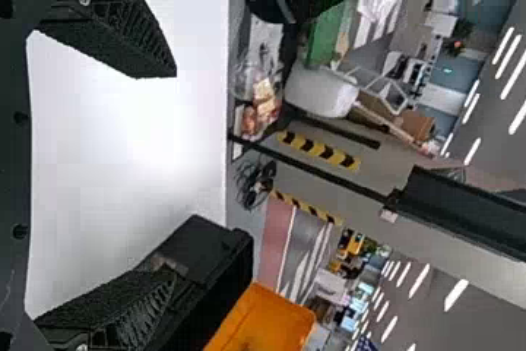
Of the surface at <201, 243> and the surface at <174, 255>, the surface at <201, 243> is higher.
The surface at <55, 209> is 0.0cm above the table.
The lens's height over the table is 37.0cm.
